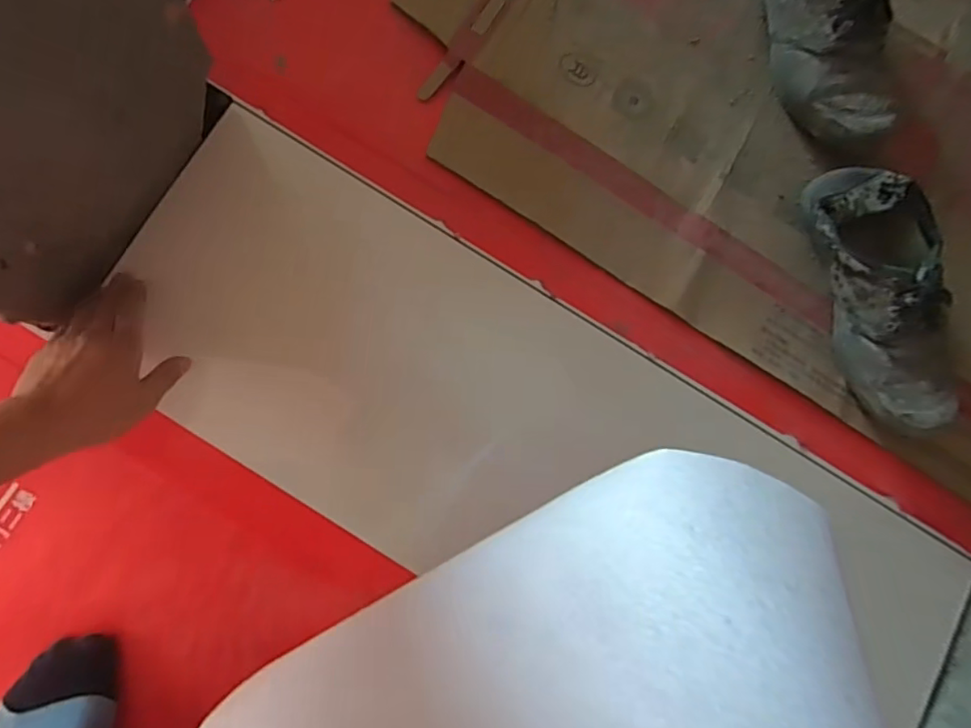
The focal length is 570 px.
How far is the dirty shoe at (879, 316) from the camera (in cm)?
56.0
